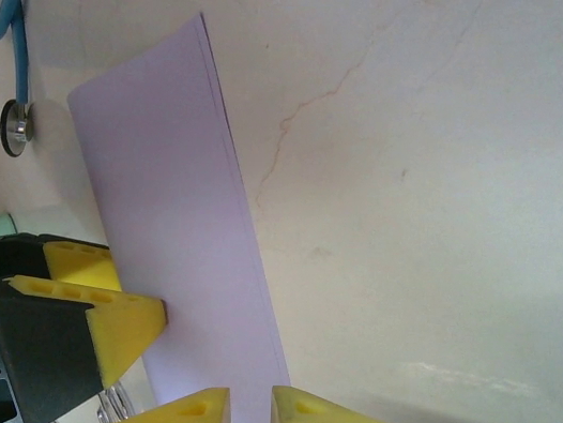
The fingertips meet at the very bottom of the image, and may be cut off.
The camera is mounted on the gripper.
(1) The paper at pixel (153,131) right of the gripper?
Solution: no
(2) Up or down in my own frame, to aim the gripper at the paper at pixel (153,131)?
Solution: up
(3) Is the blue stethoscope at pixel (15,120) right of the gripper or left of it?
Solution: left
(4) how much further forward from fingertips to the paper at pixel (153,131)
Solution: roughly 12.5 cm
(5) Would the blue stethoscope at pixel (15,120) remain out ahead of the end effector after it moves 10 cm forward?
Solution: yes
